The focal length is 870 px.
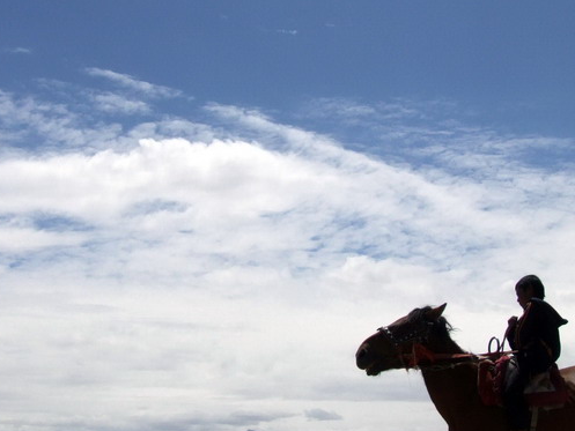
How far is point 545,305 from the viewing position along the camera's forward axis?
10505 mm

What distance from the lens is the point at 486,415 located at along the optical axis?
34.5 feet

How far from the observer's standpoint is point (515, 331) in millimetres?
10793

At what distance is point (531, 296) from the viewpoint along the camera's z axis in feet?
35.5

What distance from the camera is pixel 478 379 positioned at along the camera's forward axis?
10472mm

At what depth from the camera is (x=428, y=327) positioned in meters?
10.7

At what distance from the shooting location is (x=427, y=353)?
10.5m

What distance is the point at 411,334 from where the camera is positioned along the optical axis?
10576 millimetres

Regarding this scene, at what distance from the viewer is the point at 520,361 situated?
34.0 feet
